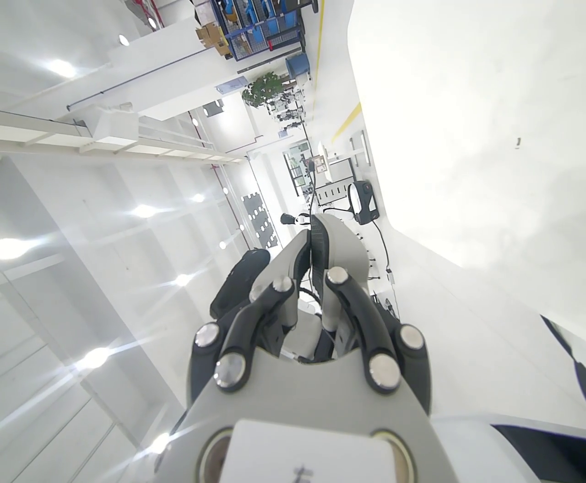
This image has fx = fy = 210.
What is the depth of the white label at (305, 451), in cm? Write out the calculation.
Physical size ≈ 3.6 cm
Edges: (228, 451), (391, 451)
Size in pixels = 391 − 228 = 163 px
Distance = focal length × physical size ÷ size in pixels = 210 × 3.6 ÷ 163 = 4.6 cm
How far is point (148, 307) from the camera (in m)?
4.25
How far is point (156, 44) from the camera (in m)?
3.99
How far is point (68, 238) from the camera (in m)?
3.58
